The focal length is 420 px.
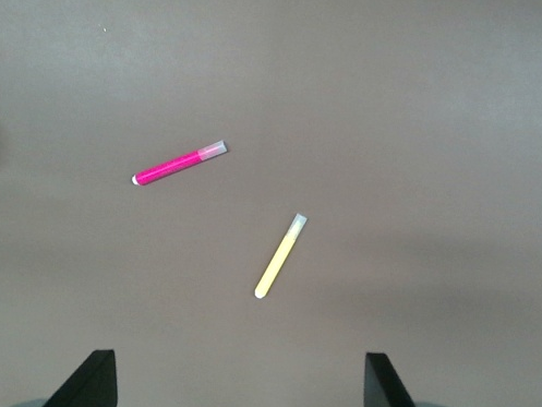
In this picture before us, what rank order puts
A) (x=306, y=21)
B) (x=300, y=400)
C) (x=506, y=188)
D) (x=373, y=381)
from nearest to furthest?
(x=373, y=381), (x=306, y=21), (x=506, y=188), (x=300, y=400)

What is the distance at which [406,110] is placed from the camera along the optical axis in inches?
21.79

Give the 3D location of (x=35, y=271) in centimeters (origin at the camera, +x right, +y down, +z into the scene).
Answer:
(-33.9, 9.8, 60.4)

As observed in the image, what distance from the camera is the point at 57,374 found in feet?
2.085

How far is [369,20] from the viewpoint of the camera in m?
0.533

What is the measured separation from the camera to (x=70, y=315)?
0.616 metres

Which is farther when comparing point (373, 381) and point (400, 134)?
point (400, 134)

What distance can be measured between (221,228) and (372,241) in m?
0.210

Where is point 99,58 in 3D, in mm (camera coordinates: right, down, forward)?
(-222, -188, 548)

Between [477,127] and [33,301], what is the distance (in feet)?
2.197

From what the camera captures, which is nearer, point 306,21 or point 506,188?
point 306,21

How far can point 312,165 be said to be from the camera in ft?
1.868

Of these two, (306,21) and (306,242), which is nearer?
(306,21)

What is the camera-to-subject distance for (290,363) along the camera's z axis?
62.6cm

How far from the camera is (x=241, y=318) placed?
0.613m

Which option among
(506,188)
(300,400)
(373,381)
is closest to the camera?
(373,381)

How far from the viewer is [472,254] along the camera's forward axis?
0.589 meters

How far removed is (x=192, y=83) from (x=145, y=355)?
400 mm

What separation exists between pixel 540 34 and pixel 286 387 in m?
0.597

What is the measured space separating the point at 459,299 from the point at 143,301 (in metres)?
0.457

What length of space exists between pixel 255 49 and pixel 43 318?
490 mm

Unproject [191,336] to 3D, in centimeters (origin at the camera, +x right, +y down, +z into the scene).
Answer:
(-11.7, 19.7, 62.0)

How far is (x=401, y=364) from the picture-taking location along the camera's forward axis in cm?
62.3
